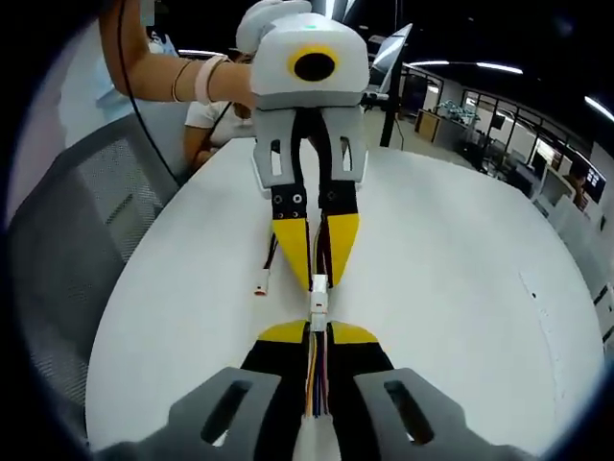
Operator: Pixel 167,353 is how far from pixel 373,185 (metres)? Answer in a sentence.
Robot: That's roughly 0.365 metres.
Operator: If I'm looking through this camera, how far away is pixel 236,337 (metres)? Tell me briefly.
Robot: Around 0.138 metres.
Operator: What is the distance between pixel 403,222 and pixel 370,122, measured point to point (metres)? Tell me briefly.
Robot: Around 3.685 metres.
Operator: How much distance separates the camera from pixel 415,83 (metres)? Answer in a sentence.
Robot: I'd estimate 3.586 metres.
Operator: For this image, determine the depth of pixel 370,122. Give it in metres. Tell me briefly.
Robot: Estimated at 3.210 metres.
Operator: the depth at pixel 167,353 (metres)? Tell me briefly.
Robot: 0.113 metres from the camera.
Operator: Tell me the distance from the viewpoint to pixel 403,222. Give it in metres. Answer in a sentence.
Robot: I'd estimate 0.265 metres.
